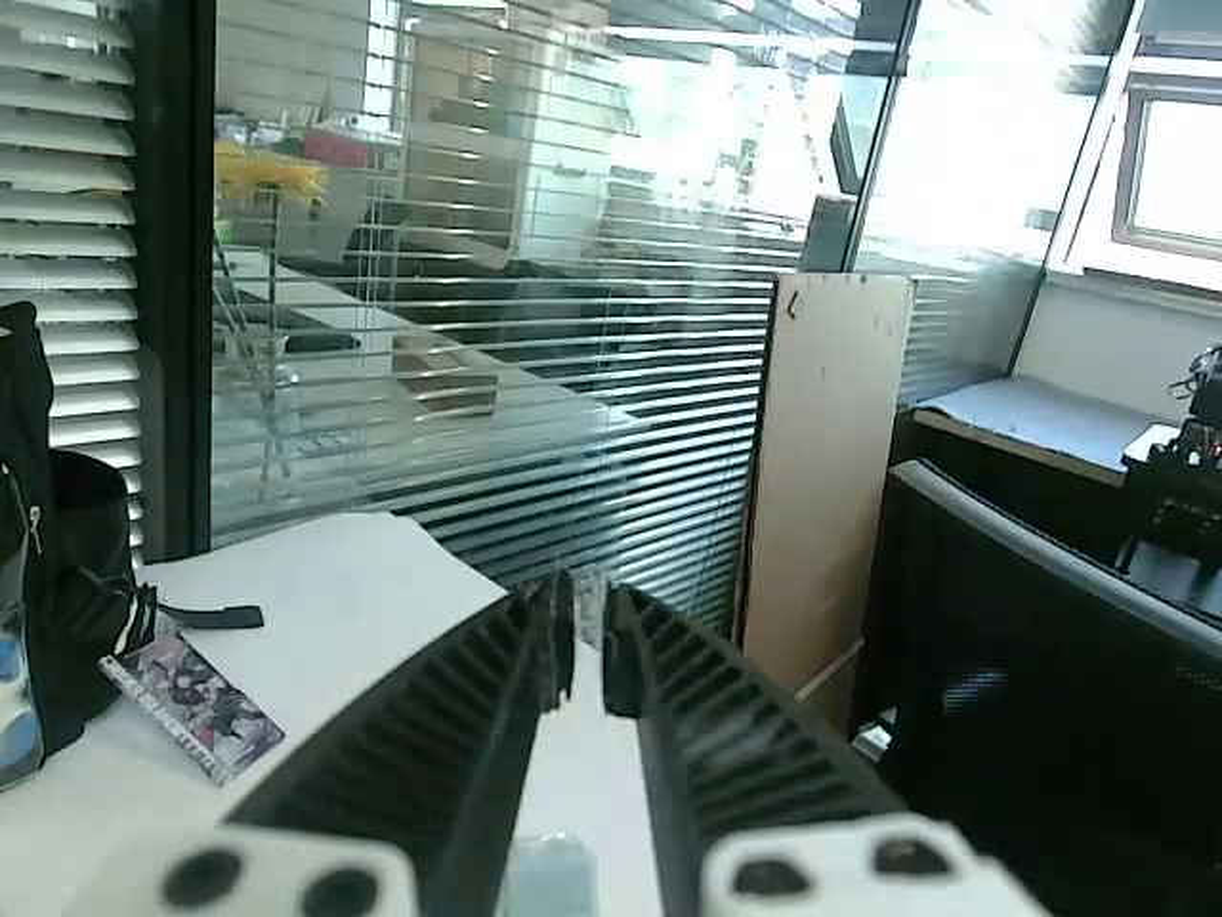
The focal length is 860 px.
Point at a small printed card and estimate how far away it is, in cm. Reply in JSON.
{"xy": [193, 705], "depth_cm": 49.4}
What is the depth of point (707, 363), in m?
1.080
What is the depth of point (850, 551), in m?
1.332
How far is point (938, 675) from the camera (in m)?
0.622
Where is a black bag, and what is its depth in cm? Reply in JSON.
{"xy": [48, 554], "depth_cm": 43.7}
